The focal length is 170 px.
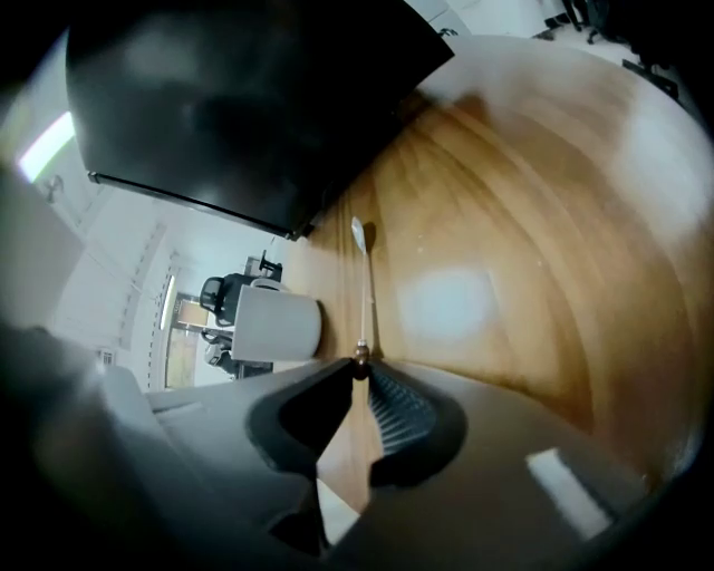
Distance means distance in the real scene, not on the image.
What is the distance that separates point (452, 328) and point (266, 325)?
0.153 meters

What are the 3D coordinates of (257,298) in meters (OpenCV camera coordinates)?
(-0.100, 0.018, 0.149)

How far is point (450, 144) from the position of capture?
0.321ft

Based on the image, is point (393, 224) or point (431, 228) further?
point (393, 224)

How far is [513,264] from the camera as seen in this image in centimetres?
6.1

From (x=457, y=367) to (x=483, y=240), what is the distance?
0.216 feet

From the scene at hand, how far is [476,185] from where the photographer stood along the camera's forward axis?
3.14 inches

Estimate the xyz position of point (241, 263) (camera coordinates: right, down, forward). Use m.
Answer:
(-2.824, -0.395, 3.527)

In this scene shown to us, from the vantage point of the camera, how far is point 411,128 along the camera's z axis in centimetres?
13.8

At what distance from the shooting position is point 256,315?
0.463 feet

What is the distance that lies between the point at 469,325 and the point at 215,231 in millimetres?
3741

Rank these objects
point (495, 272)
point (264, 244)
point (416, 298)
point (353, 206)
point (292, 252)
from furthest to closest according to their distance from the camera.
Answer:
point (264, 244)
point (292, 252)
point (353, 206)
point (416, 298)
point (495, 272)

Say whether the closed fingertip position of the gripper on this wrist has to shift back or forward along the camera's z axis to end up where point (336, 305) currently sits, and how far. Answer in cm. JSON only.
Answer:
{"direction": "forward", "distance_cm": 6.5}

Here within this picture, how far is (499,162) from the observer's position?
6.9 centimetres

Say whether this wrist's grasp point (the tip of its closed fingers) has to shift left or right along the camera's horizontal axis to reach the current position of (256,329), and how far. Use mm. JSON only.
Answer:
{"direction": "left", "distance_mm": 90}

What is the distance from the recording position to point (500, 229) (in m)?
0.067

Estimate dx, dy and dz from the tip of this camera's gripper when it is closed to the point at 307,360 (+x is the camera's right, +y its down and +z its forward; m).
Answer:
(-0.056, 0.044, 0.079)

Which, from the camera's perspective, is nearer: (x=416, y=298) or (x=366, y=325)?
(x=416, y=298)

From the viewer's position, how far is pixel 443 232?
94mm

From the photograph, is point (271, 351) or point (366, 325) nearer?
point (366, 325)

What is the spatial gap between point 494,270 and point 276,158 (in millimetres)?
250

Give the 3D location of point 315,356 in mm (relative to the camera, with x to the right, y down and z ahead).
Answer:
(-52, 90, 185)

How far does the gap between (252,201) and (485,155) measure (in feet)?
0.960

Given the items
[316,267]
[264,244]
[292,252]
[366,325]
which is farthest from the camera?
[264,244]

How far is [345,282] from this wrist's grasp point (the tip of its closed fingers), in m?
0.079

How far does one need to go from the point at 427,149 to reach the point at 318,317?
195 mm

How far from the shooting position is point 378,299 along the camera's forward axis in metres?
0.125
